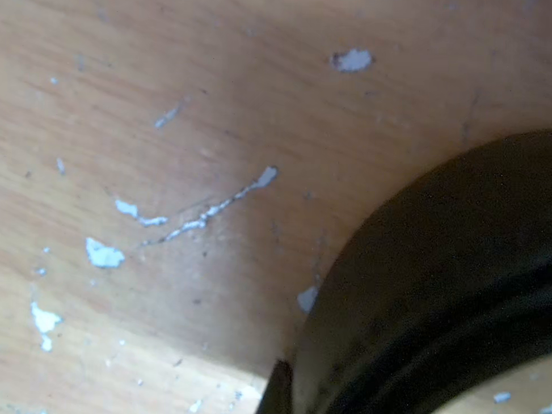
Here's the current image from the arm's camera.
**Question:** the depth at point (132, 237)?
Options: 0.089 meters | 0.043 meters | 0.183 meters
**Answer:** 0.089 meters

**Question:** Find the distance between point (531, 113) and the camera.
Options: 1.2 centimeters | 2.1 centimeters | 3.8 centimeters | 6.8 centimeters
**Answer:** 6.8 centimeters

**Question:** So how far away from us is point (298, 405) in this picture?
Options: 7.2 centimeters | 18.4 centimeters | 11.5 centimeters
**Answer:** 7.2 centimeters

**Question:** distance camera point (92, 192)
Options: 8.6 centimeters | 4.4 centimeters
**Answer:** 8.6 centimeters

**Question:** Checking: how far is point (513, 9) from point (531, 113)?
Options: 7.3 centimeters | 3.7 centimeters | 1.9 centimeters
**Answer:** 1.9 centimeters

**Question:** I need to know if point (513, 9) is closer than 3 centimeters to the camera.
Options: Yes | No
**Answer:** No

